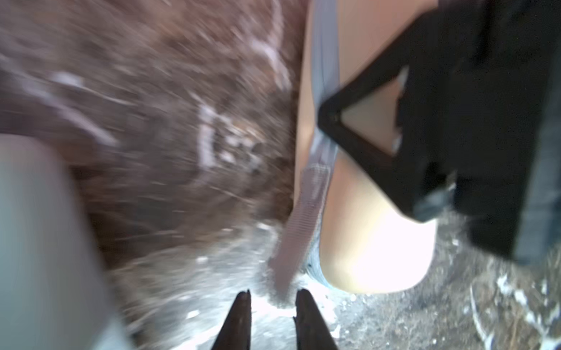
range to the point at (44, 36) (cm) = 12.8
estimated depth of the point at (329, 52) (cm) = 13.6
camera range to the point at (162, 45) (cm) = 14.5
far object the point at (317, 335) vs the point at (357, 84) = point at (357, 84)
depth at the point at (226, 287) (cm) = 15.6
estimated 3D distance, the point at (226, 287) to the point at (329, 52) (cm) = 14.8
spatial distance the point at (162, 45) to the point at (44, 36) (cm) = 6.3
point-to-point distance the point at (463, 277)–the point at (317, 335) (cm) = 19.5
